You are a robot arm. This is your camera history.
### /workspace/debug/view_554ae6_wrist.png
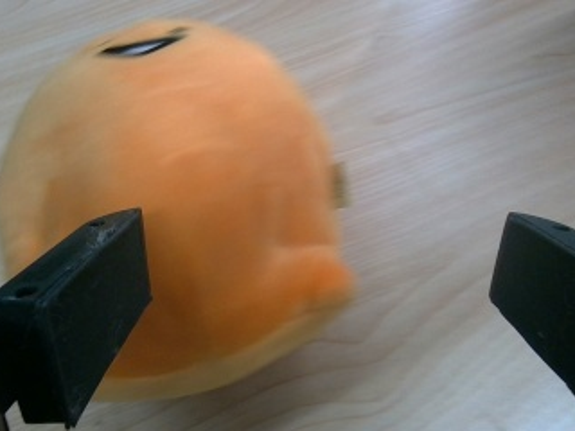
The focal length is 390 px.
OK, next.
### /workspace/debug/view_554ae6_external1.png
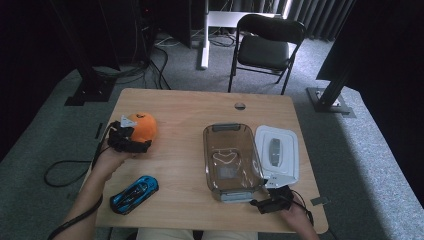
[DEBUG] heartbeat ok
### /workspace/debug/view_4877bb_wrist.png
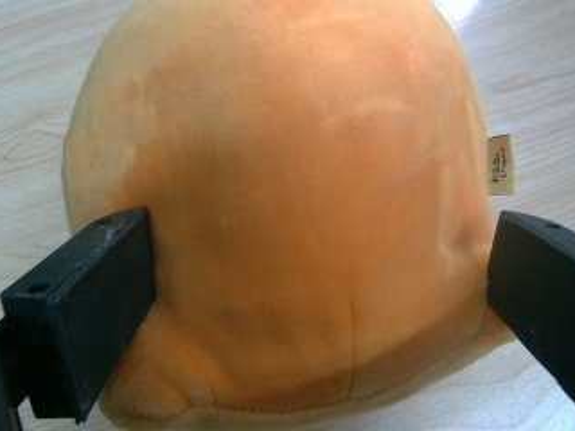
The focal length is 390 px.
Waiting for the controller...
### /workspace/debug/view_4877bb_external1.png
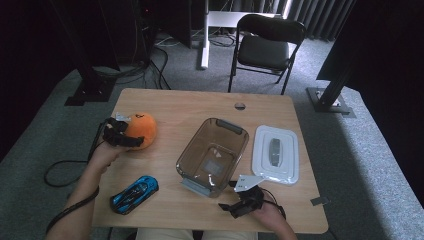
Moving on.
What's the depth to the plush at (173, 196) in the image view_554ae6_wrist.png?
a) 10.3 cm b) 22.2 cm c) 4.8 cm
a
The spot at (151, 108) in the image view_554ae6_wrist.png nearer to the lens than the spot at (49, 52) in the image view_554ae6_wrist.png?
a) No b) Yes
b
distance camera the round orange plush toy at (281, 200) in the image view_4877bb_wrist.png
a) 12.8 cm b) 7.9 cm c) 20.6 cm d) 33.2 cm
b
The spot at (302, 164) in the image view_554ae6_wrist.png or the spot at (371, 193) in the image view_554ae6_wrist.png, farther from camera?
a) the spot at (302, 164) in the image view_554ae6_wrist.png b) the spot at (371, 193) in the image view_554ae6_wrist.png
b
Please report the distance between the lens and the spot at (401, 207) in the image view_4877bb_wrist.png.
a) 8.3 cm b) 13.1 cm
a
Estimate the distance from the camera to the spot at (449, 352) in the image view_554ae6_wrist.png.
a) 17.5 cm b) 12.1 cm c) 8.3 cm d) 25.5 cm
a
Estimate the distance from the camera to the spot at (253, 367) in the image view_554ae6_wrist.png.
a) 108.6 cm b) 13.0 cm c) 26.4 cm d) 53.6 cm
b
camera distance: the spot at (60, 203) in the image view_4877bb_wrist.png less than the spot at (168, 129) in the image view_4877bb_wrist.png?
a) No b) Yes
a
